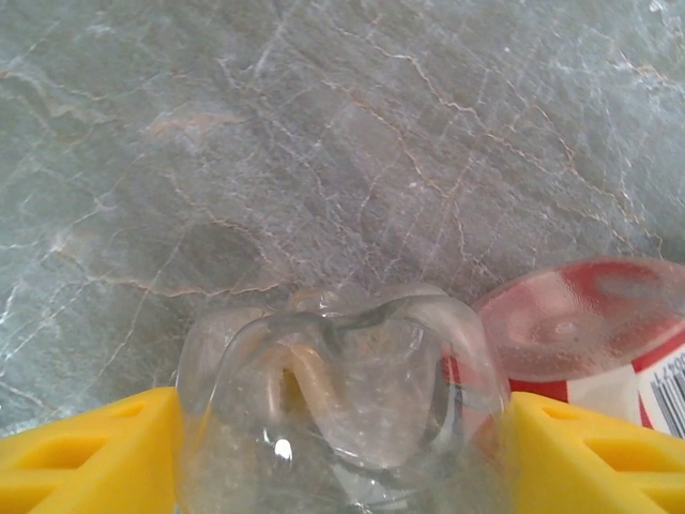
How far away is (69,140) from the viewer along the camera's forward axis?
0.11 meters

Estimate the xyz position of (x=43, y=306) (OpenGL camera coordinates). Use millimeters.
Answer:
(-77, -13, -109)

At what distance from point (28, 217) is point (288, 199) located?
0.07 meters

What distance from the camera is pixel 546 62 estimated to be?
154mm

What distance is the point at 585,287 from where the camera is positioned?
0.12 meters

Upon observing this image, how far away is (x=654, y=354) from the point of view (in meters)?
0.09

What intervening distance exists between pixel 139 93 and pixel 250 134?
0.03m

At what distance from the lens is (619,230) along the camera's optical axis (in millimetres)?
164

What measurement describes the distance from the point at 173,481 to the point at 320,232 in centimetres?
7.6

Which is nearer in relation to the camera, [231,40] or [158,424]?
[158,424]

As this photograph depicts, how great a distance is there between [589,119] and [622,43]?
0.04 metres

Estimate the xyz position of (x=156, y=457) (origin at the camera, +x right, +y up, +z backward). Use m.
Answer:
(-0.031, -0.035, -0.072)

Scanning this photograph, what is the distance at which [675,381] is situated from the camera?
8.5cm

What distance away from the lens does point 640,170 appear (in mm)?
167

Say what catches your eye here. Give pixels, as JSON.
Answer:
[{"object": "clear bottle", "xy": [336, 360]}]

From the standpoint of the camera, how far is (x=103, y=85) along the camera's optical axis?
113 millimetres

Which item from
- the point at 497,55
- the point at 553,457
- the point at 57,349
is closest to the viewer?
the point at 553,457

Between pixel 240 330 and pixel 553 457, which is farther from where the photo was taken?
pixel 240 330
